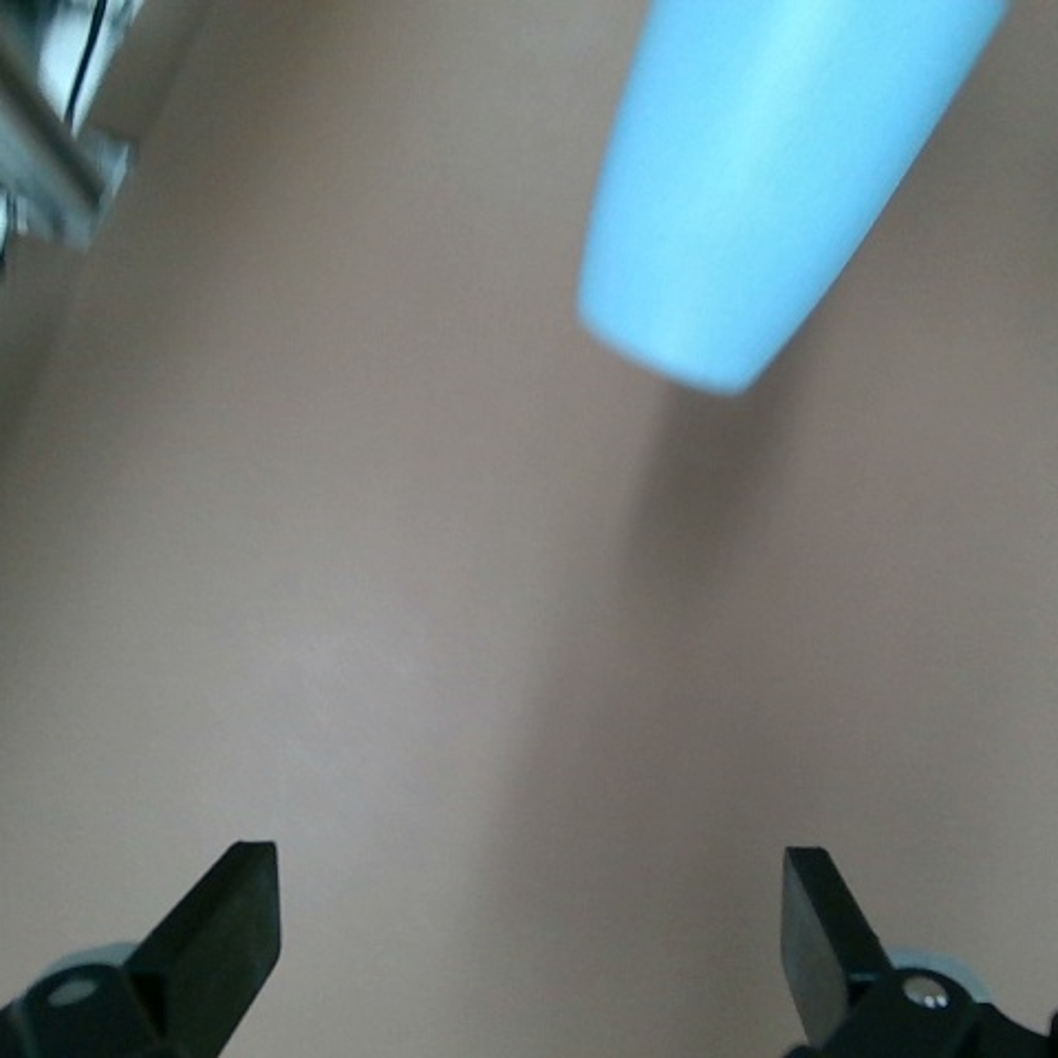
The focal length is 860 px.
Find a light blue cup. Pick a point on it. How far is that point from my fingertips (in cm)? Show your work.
Where the fingertips would meet: at (535, 861), depth ~ 16.4 cm
Light blue cup: at (774, 120), depth ~ 22.7 cm
Forward = object depth - fingertip depth = 22.7 - 16.4 = 6.3 cm
Right of the fingertips ~ 6.0 cm
Down from the fingertips ~ -17.4 cm
Total distance = sqrt(forward**2 + right**2 + down**2) = sqrt(6.3**2 + 6.0**2 + (-17.4)**2) = 19.5 cm
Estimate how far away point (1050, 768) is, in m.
0.590
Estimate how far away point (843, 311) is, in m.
0.641
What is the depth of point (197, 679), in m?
0.527
